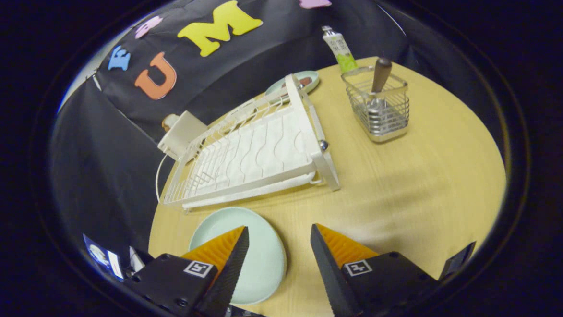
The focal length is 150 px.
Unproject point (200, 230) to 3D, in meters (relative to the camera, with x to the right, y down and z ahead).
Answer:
(-0.161, 0.161, 0.242)

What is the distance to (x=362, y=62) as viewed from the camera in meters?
0.444

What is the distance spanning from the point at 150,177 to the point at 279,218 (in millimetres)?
1049

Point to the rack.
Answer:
(257, 148)

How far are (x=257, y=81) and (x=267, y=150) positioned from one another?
56.4 cm

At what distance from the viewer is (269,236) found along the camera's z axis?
0.584 feet

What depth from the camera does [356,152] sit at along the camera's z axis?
8.21 inches

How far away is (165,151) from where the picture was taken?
0.501m

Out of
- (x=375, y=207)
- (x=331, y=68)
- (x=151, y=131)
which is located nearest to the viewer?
(x=375, y=207)

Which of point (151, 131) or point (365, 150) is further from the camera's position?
point (151, 131)

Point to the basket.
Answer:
[382, 111]

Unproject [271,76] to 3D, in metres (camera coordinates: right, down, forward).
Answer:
(-0.048, -0.462, 0.657)

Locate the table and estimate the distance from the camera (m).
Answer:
(401, 192), 0.134 m

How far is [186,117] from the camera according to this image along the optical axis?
1.883ft

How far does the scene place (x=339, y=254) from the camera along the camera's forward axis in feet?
0.259

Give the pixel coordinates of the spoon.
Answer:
[379,81]

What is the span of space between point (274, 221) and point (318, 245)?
0.106 m

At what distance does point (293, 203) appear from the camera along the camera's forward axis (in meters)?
0.204

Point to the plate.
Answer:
(257, 249)

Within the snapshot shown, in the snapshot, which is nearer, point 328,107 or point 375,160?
point 375,160

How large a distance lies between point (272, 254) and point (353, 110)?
0.998 feet

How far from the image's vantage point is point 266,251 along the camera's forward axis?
0.167 metres
